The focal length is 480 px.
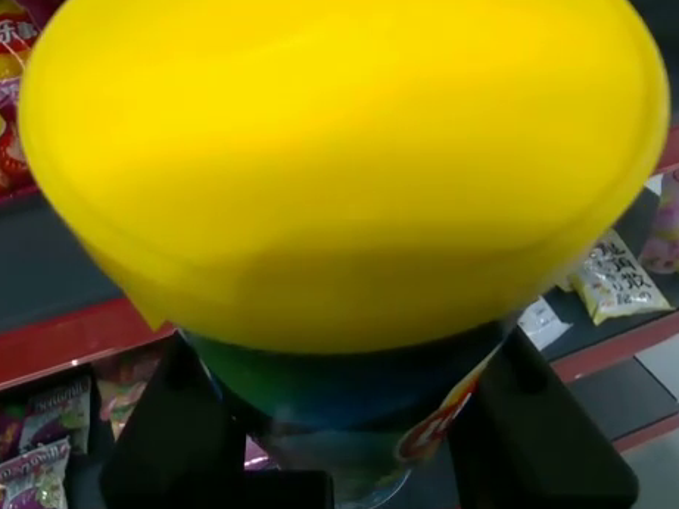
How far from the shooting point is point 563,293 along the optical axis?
820 millimetres

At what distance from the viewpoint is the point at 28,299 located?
32.9cm

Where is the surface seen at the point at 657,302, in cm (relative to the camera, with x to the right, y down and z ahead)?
(50.6, 7.8, 79.7)

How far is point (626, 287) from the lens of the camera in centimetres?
81.1

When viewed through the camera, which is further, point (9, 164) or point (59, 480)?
point (59, 480)

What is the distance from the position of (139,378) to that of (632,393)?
107.4cm

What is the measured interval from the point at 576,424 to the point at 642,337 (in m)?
0.854

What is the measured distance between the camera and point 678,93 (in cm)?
45.5

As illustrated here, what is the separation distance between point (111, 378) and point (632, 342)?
0.833 metres

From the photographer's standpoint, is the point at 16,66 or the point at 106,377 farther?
the point at 106,377

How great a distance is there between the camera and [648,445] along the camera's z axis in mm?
1142

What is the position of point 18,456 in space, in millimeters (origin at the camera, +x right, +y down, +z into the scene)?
(-455, 287, 627)

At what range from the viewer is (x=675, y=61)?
50.8 centimetres

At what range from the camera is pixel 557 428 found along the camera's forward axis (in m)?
0.073

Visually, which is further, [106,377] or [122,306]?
[106,377]

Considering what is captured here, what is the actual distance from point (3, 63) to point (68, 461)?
533 millimetres

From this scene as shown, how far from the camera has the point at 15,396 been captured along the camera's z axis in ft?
2.353

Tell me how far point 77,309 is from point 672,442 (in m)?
1.335

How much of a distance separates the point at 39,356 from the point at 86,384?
46.8 cm

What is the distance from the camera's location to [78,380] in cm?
72.8

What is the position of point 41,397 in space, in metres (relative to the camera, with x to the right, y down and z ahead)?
(-0.474, 0.229, 0.711)
